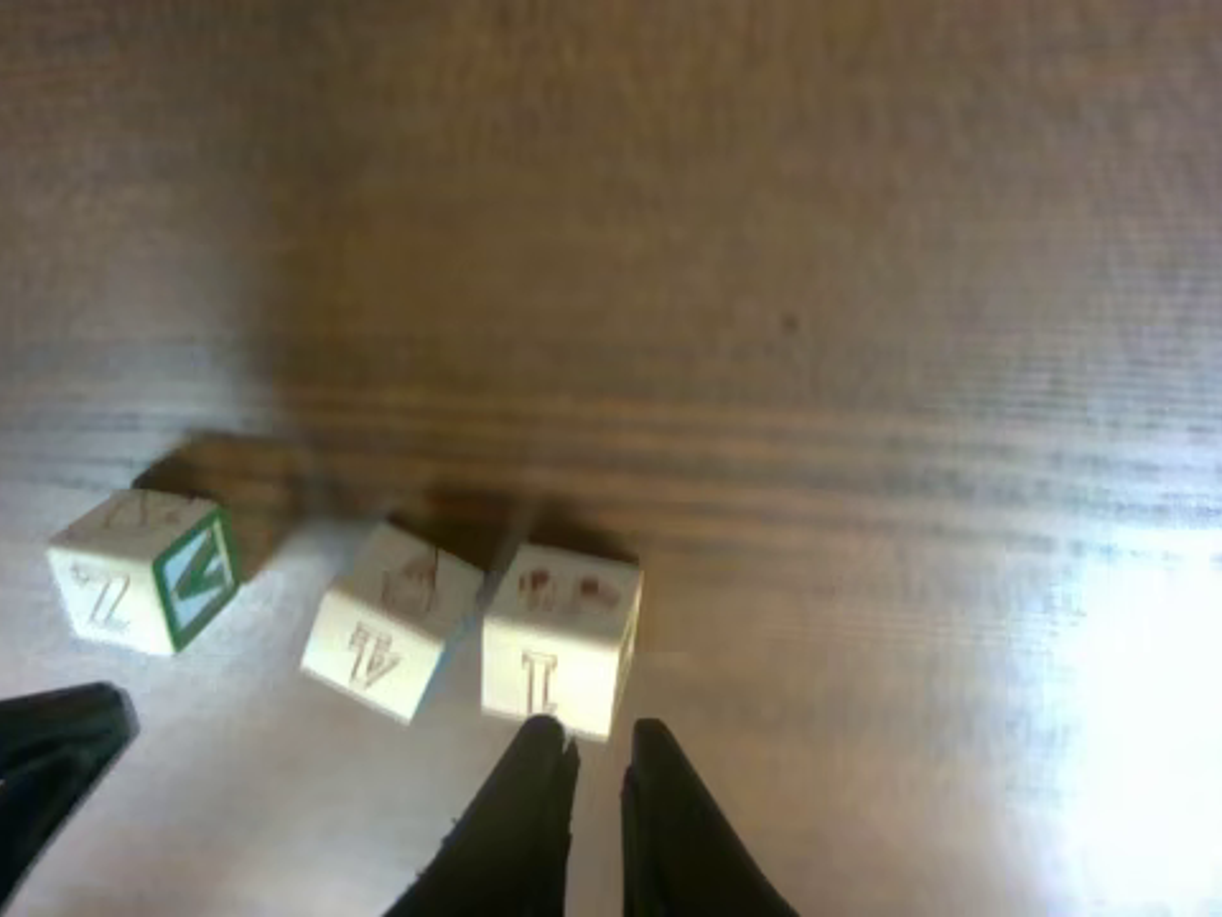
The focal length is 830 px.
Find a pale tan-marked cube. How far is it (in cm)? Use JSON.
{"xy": [398, 602], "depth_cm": 18.9}
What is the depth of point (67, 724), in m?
0.187
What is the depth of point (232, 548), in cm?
22.6
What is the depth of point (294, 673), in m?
0.245
